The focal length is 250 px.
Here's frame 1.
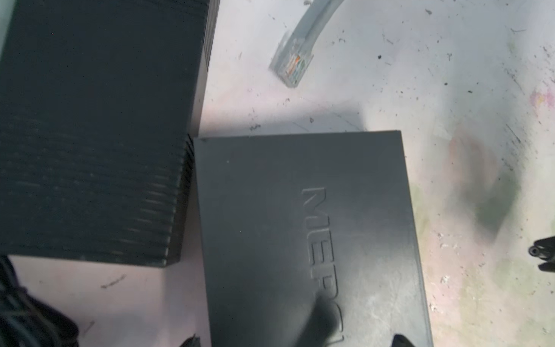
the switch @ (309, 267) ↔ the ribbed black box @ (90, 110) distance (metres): 0.104
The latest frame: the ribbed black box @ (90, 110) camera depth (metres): 0.105
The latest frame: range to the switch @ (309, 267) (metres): 0.104
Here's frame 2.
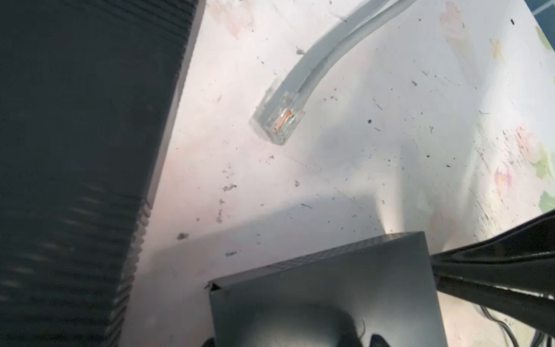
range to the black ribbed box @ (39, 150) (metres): 0.071
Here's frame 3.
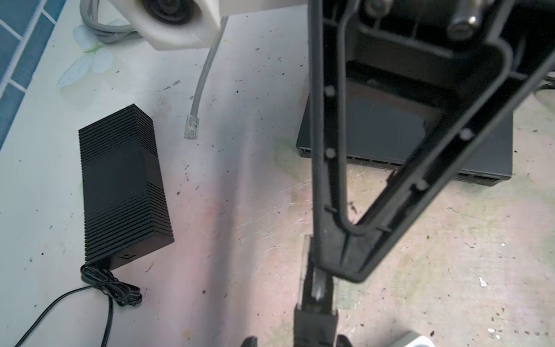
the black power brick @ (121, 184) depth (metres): 0.246
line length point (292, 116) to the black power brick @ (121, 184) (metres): 0.173
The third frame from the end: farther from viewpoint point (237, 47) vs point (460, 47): point (460, 47)
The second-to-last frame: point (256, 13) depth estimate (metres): 0.140
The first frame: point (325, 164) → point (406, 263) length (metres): 0.058
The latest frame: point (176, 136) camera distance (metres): 0.288
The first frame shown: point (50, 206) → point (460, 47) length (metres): 0.253
